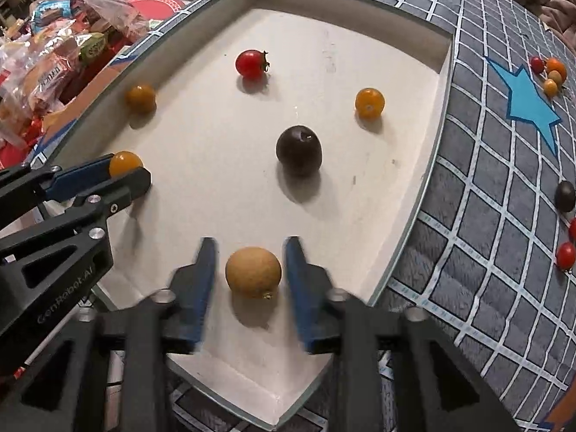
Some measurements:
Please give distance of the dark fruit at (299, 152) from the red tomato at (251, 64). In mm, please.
It's about 81 mm.
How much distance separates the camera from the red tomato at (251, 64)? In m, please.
Approximately 0.174 m.
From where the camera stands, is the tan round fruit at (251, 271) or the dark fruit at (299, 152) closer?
The tan round fruit is the nearer one.
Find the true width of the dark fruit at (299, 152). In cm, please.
It measures about 2.3 cm.
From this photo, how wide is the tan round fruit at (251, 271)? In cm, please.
roughly 2.3 cm
